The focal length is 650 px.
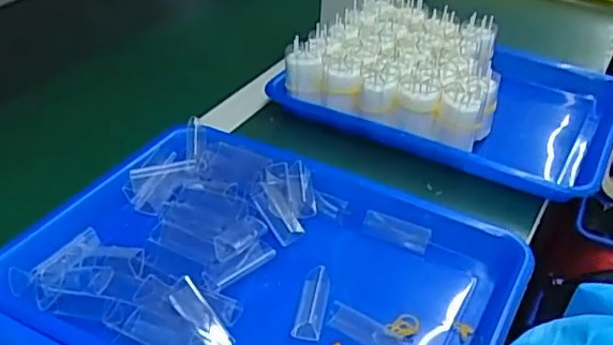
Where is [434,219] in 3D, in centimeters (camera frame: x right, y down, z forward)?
(10.1, 3.7, 50.9)

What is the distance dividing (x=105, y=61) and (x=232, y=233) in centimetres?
91.7

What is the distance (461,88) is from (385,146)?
3.52 inches

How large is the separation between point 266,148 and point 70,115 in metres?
0.92

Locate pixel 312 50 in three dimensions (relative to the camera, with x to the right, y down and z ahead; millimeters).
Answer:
(6, -120, 643)

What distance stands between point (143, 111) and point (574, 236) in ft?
3.10

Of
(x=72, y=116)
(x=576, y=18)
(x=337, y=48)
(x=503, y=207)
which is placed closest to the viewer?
(x=503, y=207)

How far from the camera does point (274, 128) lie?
667 mm

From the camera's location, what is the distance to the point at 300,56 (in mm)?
638

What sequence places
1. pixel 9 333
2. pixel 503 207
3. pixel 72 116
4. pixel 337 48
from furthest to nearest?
pixel 72 116, pixel 337 48, pixel 503 207, pixel 9 333

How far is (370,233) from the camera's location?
514 mm

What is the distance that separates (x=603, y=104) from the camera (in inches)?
27.55

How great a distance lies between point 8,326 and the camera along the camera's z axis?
401 millimetres

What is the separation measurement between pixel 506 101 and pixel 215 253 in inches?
16.96

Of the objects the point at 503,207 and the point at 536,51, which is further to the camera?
the point at 536,51

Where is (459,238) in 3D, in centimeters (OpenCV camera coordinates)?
(11.9, 5.1, 49.9)

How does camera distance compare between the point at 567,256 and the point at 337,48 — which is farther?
the point at 567,256

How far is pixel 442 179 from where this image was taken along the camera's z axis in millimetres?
593

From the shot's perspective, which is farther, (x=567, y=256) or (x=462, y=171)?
(x=567, y=256)

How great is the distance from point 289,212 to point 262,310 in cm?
9.2

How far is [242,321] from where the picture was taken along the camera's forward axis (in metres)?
0.44

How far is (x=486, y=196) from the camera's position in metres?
0.58

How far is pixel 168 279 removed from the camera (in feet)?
1.47
